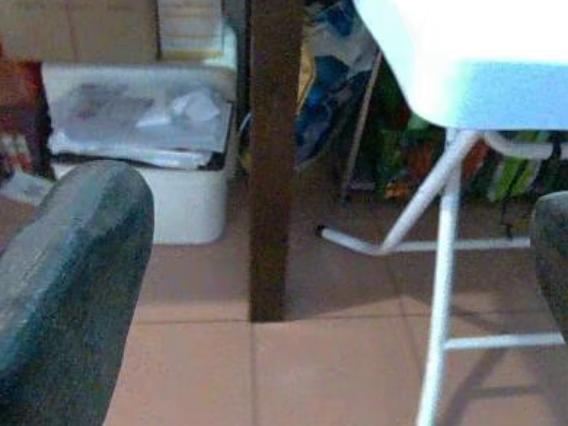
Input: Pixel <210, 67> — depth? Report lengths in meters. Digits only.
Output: 1.204
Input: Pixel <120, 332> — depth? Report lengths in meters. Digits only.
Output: 0.090
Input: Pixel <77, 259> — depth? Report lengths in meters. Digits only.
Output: 0.073
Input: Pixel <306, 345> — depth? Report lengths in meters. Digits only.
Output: 1.054
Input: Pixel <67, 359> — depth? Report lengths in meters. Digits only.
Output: 0.070
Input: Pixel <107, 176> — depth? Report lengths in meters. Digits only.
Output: 0.091
